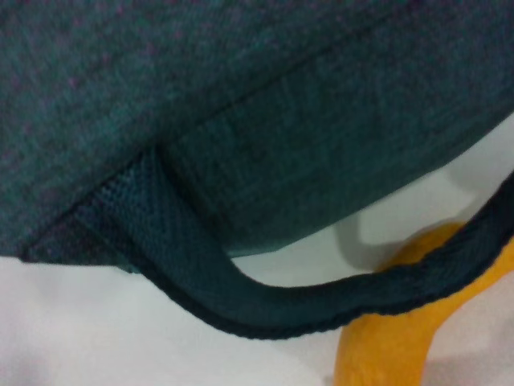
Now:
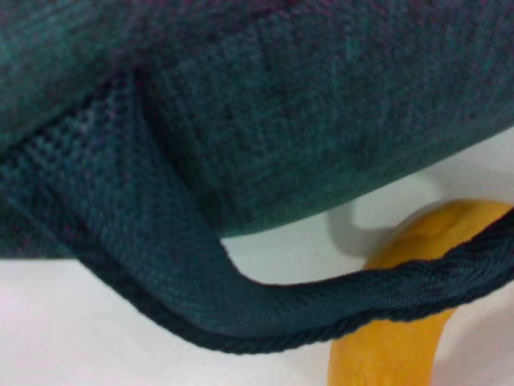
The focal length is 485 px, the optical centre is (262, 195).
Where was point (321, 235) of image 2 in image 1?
[332, 250]
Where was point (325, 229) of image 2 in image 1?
[336, 246]
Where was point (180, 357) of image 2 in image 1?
[212, 358]
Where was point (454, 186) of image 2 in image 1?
[449, 206]
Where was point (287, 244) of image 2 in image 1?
[302, 258]
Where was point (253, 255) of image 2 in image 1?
[273, 268]
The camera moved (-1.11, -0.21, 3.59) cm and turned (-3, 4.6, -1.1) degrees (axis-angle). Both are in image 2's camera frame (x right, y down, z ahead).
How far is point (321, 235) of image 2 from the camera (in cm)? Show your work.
Match in image 1: (332, 250)
Lens distortion: small
Corrected for the turn = (332, 250) rotated by (3, -4.6, 1.1) degrees = (292, 225)
Shift in x = 292 - 321 = -29 px
Pixels from centre = 292 - 262 = 30 px
Depth = (focal length * move right - pixels from centre * move ahead) / shift = (485 * (-1.11) - 30 * 3.59) / (-29) = (-538.35 - 107.7) / (-29) = -646.05 / (-29) = 22.3 cm
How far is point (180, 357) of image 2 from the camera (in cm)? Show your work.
Match in image 1: (212, 358)
Lens distortion: small
Corrected for the turn = (212, 358) rotated by (3, -4.6, 1.1) degrees = (170, 331)
Shift in y = 331 - 357 = -26 px
Pixels from centre = 331 - 195 = 136 px
Depth = (focal length * move down - pixels from centre * move ahead) / shift = (485 * (-0.21) - 136 * 3.59) / (-26) = (-101.85 - 488.24) / (-26) = -590.09 / (-26) = 22.7 cm
